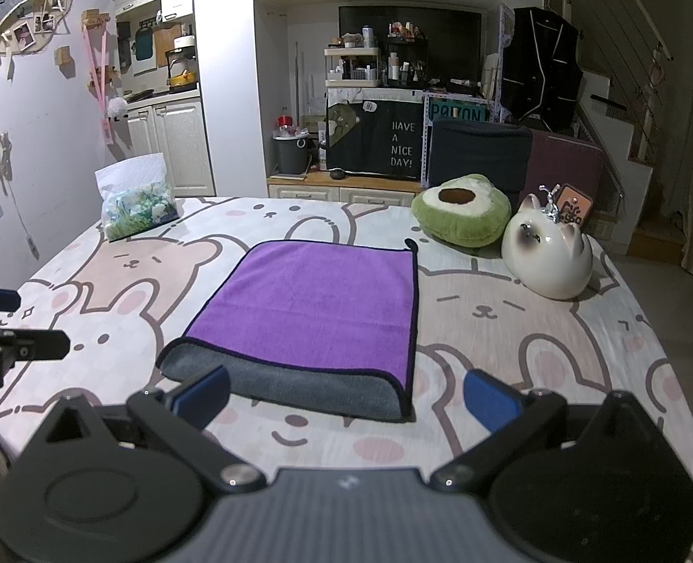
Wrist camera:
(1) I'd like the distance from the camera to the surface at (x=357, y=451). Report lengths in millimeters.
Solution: 325
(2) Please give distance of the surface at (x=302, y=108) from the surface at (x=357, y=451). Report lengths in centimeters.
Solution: 262.5
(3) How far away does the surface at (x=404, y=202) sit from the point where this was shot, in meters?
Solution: 2.279
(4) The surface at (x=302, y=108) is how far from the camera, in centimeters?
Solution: 248.2
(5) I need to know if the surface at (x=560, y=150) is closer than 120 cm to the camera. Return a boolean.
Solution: False
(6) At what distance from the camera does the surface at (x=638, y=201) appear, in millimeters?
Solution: 1821
